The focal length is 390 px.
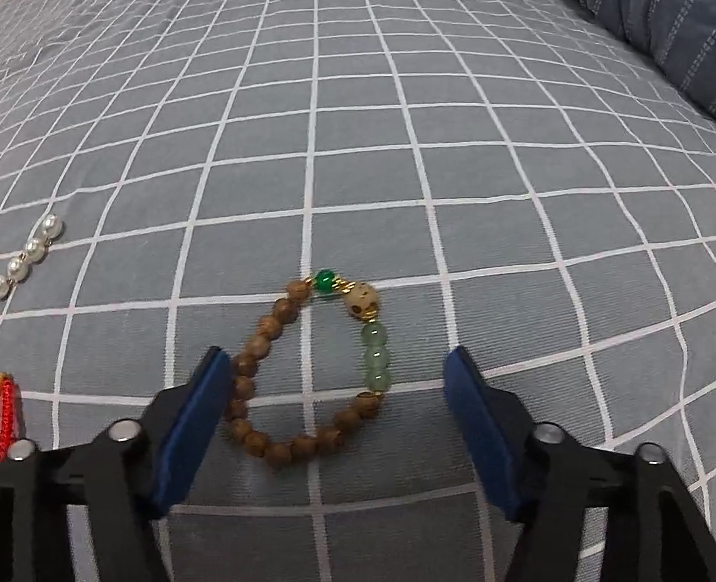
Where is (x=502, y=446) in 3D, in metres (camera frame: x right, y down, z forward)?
(0.030, 0.033, 0.073)

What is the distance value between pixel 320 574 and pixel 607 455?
0.275ft

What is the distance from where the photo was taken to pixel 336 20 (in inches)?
10.40

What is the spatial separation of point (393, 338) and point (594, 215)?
0.361ft

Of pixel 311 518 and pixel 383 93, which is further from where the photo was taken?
pixel 383 93

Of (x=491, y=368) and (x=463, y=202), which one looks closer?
(x=491, y=368)

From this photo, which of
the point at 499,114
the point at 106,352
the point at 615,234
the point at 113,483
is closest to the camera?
the point at 113,483

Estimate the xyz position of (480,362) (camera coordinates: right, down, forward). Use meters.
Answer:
(0.040, 0.024, 0.122)

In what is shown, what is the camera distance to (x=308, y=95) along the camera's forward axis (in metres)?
0.199

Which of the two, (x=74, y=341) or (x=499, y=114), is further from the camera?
(x=499, y=114)

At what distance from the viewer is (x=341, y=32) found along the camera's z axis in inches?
9.82

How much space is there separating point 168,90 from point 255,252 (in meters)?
0.162

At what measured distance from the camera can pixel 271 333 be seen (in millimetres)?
125

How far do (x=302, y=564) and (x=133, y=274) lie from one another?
122 millimetres

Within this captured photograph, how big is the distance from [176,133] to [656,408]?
26.2 cm

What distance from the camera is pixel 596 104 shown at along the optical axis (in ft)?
0.670

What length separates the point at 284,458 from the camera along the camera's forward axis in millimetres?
106

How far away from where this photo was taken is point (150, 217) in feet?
0.498

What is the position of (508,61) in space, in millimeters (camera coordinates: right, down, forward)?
(112, -163, 230)

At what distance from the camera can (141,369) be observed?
118mm

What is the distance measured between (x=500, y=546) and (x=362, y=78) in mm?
240

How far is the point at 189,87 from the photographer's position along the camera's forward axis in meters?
0.211

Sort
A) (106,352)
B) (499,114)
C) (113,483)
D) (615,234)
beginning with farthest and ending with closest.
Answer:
(499,114), (615,234), (106,352), (113,483)
